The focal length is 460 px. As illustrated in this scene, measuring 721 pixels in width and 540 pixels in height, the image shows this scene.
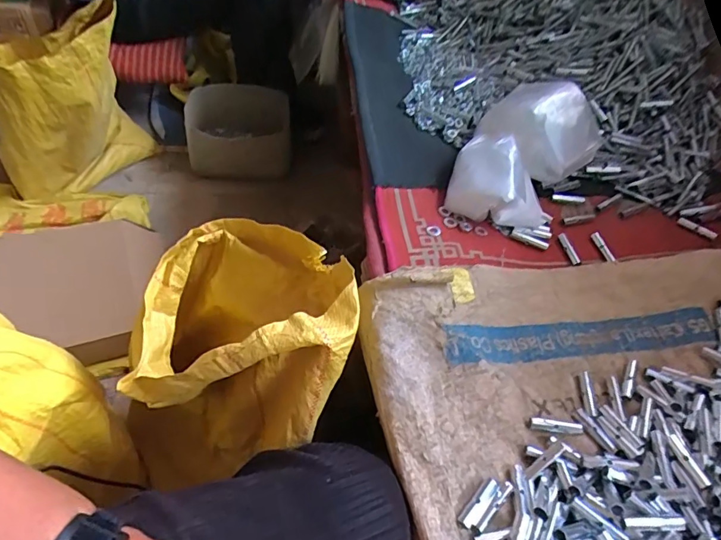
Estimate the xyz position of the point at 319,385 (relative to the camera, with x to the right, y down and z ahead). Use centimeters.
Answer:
(-3.6, 10.2, 41.0)

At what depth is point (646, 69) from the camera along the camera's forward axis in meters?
0.647

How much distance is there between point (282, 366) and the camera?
431 mm

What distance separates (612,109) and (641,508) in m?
0.510

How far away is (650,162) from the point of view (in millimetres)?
610

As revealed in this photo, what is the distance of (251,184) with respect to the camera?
1.189 m

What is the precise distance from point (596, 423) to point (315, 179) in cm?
91.8

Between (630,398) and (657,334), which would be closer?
(630,398)

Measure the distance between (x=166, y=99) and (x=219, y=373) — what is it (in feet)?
3.454

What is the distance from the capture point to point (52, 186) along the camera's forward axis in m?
1.041

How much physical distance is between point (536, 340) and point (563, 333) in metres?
0.031

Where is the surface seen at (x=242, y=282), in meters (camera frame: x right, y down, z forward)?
(-0.142, 0.015, 0.557)

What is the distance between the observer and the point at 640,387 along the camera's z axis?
16.85 inches

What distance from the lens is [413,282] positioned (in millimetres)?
455

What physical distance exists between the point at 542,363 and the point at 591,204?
242mm

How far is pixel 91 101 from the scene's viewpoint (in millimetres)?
938

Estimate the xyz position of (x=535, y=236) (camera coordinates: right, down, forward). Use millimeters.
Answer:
(201, -39, 532)

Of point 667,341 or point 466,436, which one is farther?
point 667,341

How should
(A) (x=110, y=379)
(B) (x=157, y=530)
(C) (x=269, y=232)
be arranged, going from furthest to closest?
(A) (x=110, y=379), (C) (x=269, y=232), (B) (x=157, y=530)

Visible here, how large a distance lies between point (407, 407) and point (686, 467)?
0.223 m

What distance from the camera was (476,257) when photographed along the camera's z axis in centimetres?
49.5

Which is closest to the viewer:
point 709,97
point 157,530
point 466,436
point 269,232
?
point 157,530

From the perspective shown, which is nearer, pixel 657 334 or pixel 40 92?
pixel 657 334
